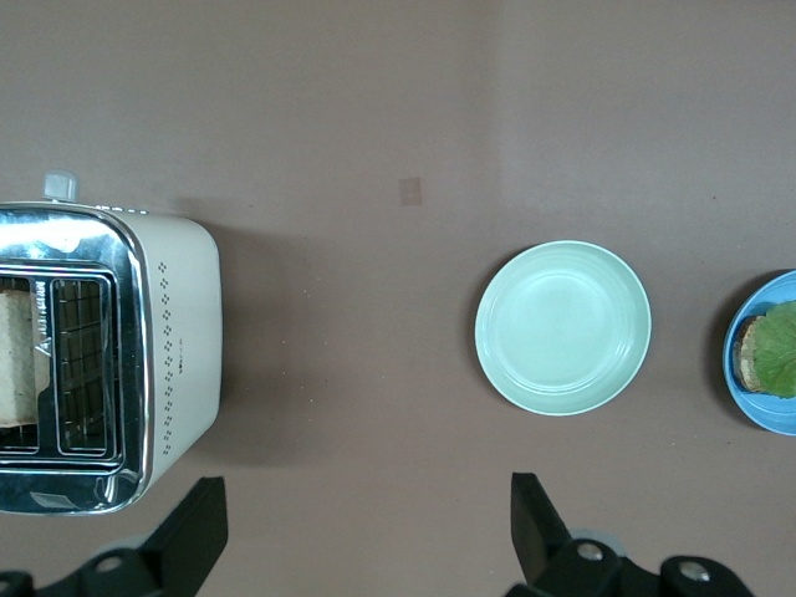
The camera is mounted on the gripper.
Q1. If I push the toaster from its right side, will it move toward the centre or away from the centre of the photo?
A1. away from the centre

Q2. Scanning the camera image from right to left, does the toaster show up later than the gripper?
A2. yes

